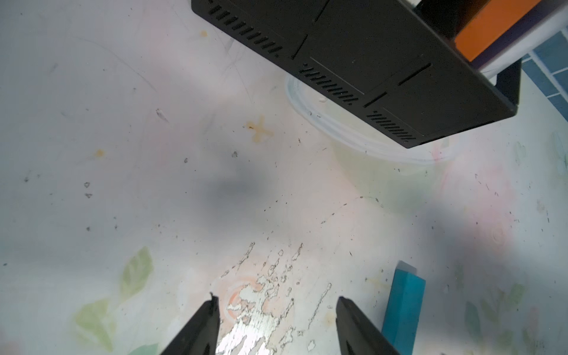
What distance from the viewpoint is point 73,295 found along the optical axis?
12.2cm

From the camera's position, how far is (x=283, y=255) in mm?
171

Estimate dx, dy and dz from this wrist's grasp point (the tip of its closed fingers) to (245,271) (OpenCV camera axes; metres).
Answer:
(-0.027, 0.014, 0.064)

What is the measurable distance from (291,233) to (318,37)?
5.68 inches

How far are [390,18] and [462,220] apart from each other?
0.26 metres

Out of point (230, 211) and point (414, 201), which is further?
point (414, 201)

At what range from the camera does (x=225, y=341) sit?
0.492 feet

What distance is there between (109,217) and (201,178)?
0.06m

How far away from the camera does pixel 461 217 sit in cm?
26.0

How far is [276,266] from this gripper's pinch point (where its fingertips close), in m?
0.07

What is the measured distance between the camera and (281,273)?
6.67 inches

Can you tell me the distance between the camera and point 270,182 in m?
0.17

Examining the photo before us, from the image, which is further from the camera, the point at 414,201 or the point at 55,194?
the point at 414,201

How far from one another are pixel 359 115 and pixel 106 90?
21.4cm

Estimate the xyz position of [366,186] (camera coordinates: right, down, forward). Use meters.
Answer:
(0.091, 0.001, 0.208)

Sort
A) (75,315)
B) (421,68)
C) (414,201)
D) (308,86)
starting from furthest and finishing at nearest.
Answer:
(414,201)
(308,86)
(421,68)
(75,315)

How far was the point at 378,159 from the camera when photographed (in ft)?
0.71

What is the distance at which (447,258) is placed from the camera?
0.800 feet

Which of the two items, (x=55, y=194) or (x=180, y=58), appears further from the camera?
(x=180, y=58)

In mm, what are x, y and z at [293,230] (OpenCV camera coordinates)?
(12, 38, 176)

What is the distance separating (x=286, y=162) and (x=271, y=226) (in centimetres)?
5.4

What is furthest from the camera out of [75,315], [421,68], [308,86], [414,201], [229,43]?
[414,201]

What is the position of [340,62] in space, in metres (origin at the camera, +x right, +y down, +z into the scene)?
(0.048, -0.091, 0.157)

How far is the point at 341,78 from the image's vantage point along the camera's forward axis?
17.2 cm

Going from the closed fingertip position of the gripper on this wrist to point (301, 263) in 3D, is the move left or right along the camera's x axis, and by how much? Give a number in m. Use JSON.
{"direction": "right", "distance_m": 0.020}

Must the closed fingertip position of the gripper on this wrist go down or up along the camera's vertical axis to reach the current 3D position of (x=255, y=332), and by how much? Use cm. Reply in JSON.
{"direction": "down", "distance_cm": 5.9}

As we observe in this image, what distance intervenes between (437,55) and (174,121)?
0.19m
